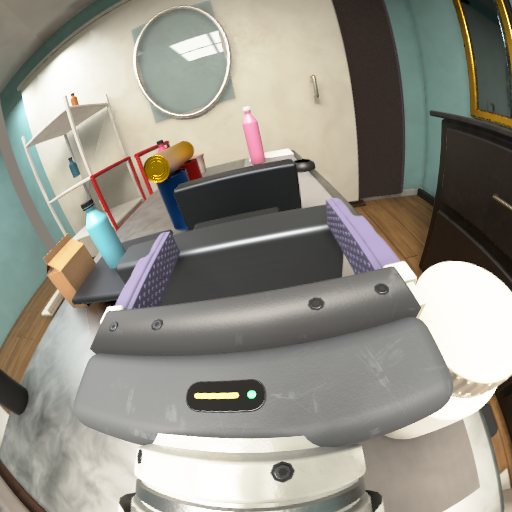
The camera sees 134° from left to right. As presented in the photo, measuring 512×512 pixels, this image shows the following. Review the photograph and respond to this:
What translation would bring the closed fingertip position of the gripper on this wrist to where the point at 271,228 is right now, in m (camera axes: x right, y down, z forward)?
(0.017, 0.000, 0.011)

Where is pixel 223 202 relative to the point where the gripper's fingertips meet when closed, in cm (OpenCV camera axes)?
(-4.6, -6.4, 18.8)

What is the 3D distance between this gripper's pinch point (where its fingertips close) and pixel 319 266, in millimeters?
67

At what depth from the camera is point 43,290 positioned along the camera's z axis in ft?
6.688

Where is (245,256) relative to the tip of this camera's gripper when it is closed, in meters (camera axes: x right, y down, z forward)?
(-0.002, 0.021, 0.012)

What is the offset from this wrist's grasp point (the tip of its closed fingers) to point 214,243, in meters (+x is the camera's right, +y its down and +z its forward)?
(-0.025, 0.011, 0.011)

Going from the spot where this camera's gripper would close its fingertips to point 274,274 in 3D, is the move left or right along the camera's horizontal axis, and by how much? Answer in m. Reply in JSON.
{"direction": "right", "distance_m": 0.020}

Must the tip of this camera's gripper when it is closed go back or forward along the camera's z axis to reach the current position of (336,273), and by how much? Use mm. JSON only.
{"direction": "forward", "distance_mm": 25}

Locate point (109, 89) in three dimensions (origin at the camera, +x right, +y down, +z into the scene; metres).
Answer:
(-1.258, -1.430, 1.196)

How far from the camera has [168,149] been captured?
0.441 metres

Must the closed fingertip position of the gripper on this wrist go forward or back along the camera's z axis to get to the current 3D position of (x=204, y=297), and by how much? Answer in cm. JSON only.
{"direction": "forward", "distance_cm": 3.8}

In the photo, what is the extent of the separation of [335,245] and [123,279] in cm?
18.5

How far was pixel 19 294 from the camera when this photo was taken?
1.760 metres

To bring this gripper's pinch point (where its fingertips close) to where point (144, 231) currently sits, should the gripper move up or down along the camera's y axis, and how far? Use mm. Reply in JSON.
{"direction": "up", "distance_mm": 48}

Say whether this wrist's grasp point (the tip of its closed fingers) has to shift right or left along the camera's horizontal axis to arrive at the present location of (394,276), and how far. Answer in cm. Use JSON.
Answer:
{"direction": "right", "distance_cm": 4.9}

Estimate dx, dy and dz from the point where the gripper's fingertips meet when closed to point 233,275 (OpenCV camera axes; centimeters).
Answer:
(-1.2, 3.6, 2.3)

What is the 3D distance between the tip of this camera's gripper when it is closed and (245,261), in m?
0.029

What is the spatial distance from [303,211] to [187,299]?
0.418 ft

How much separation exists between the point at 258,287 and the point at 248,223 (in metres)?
0.054

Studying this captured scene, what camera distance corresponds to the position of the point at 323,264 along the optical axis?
17.0 centimetres
